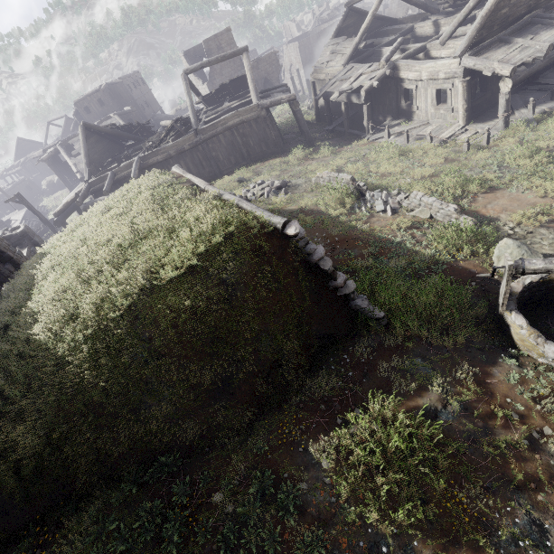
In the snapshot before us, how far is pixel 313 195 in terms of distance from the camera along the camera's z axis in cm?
1335

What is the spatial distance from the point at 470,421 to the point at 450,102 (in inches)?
667

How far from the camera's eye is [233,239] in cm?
539

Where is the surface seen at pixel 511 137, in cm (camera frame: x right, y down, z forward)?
(1086, -645, 1351)

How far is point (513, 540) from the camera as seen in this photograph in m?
3.60

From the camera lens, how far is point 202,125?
20397mm

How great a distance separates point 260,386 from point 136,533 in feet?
8.73

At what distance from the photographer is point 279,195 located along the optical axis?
13644mm

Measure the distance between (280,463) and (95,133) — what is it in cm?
2903

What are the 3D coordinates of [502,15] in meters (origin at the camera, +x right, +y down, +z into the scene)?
(10.74, -12.48, 13.90)

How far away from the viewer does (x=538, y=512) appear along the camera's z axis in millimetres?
3756

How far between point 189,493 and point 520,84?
23.2 meters

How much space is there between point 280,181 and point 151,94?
4726 centimetres

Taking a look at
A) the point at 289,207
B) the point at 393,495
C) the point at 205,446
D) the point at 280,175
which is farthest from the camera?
the point at 280,175

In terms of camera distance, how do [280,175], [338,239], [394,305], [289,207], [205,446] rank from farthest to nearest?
[280,175], [289,207], [338,239], [394,305], [205,446]

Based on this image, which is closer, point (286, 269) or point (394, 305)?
point (286, 269)

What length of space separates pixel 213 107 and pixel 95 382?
2530 cm

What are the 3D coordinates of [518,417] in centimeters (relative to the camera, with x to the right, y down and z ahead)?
(377, 220, 461)

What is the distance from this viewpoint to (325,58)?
23095 mm

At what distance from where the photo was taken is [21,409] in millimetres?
4808

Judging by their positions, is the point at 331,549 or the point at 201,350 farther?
the point at 201,350

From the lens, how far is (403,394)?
5.25m

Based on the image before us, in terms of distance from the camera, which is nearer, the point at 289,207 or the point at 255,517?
the point at 255,517
